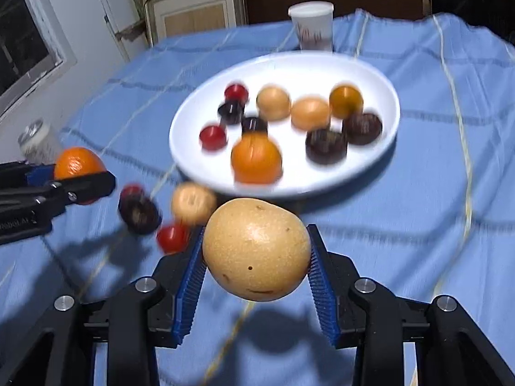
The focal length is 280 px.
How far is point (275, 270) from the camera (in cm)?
9.1
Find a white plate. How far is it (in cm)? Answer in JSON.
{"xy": [301, 72], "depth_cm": 38.4}
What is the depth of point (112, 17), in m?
1.300
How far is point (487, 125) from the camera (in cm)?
25.0
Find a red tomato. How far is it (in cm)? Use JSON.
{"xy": [172, 238], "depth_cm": 22.0}
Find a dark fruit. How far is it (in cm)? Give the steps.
Location: (324, 145)
Edges: (306, 146), (347, 146)
Apparent size = 347 - 306 = 41 px
Physical size ≈ 4.0 cm
Distance from the camera = focal length * physical size / apparent size = 280 * 4.0 / 41 = 27.3 cm
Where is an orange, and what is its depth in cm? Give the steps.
Location: (256, 159)
Edges: (230, 158), (281, 158)
Apparent size = 281 - 230 = 51 px
Physical size ≈ 4.4 cm
Distance from the camera = focal length * physical size / apparent size = 280 * 4.4 / 51 = 24.2 cm
